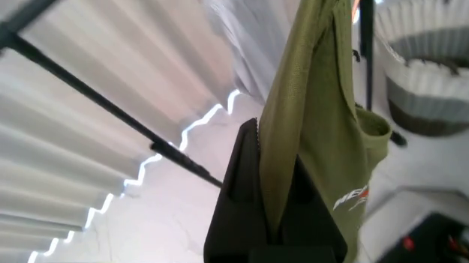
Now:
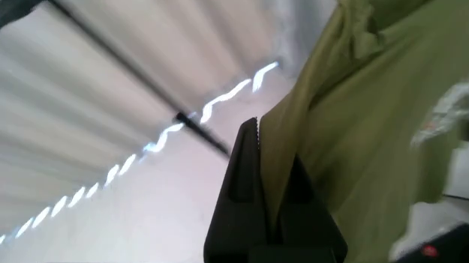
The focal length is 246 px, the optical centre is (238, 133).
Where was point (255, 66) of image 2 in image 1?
[224, 91]
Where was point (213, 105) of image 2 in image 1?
[189, 131]
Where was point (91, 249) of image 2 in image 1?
out of view
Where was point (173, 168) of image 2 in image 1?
[156, 199]
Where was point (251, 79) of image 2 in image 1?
[223, 103]
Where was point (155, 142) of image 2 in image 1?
[136, 175]
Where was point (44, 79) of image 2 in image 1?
[12, 123]
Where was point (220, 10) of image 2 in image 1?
[187, 40]
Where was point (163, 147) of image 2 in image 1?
[143, 179]
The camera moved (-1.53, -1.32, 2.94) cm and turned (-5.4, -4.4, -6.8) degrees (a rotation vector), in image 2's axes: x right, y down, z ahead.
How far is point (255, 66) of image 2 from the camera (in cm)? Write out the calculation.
Same point in image 1: (224, 91)
Lens distortion: small
Without the rotation = (224, 91) rotated by (5.4, 4.4, 6.8) degrees = (249, 66)
Shift in x = 249 - 255 = -6 px, too small to triangulate
Depth ~ 155.8 cm
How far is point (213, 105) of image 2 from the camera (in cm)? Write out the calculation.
Same point in image 1: (189, 131)
Lens distortion: small
Without the rotation = (189, 131) rotated by (5.4, 4.4, 6.8) degrees = (210, 103)
Shift in x = 210 - 213 = -3 px, too small to triangulate
Depth ~ 166.6 cm
